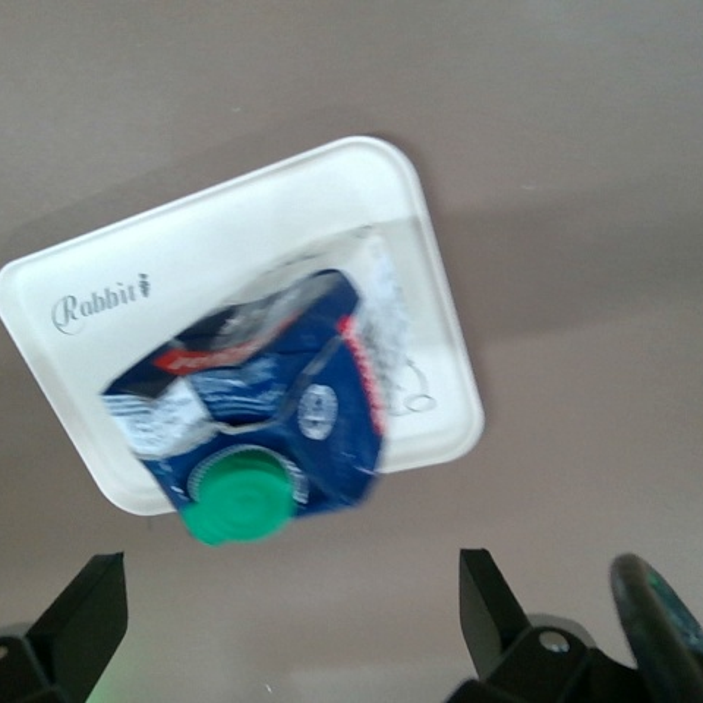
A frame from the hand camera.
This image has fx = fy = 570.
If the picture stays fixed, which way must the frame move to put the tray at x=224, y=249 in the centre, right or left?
Left.
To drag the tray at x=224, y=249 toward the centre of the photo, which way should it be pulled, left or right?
Right.
